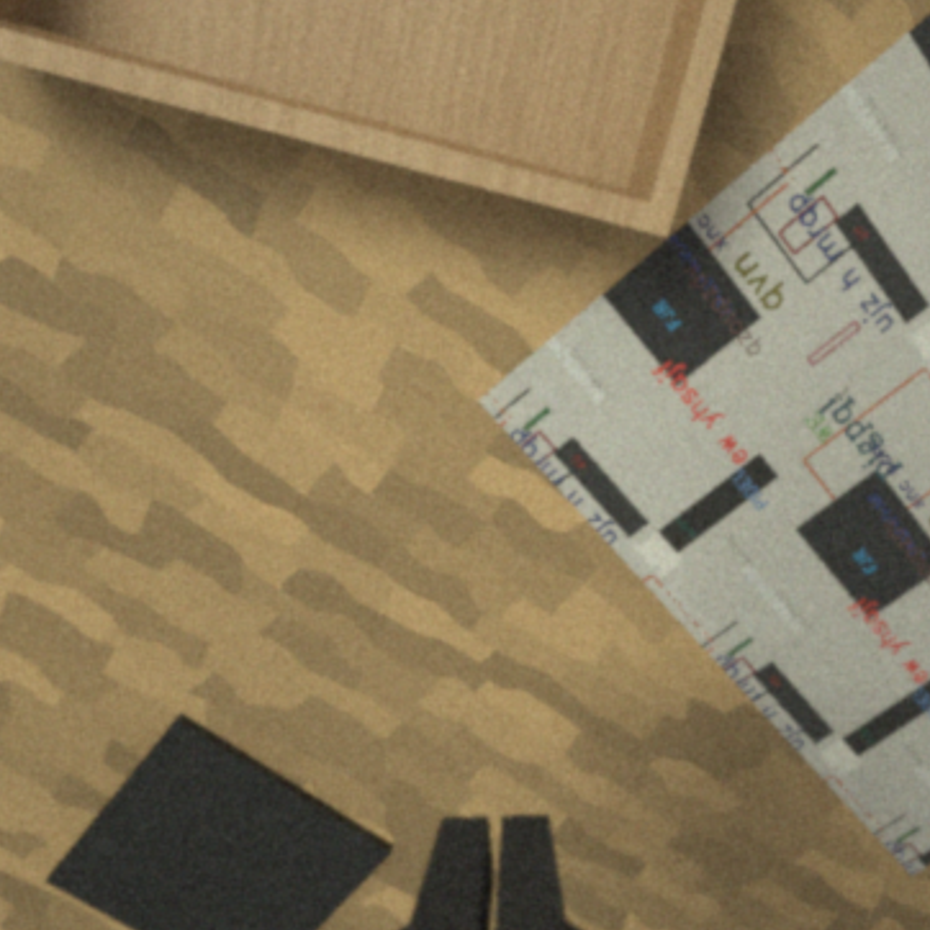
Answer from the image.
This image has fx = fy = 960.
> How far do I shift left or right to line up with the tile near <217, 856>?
For the tile near <217, 856>: 9.8 cm left.
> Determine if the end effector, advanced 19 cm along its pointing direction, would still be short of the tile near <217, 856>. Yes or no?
no
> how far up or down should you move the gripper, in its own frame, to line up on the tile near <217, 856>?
Should be 12.8 cm down.
